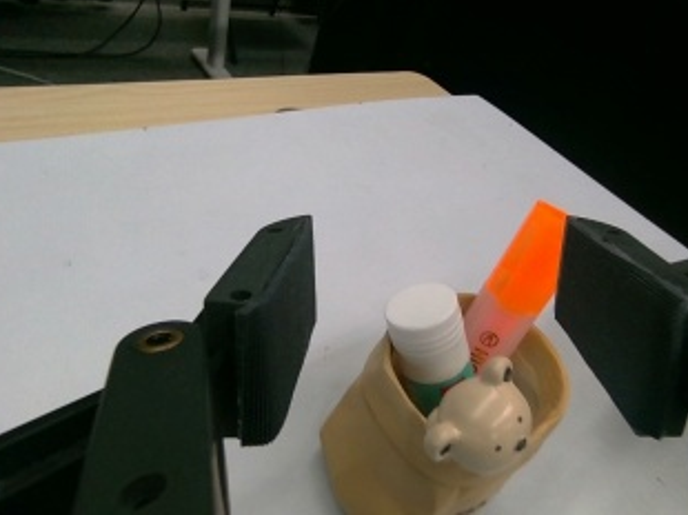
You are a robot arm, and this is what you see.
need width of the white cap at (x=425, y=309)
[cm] 2.5 cm
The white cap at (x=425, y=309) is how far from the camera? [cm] 16.2 cm
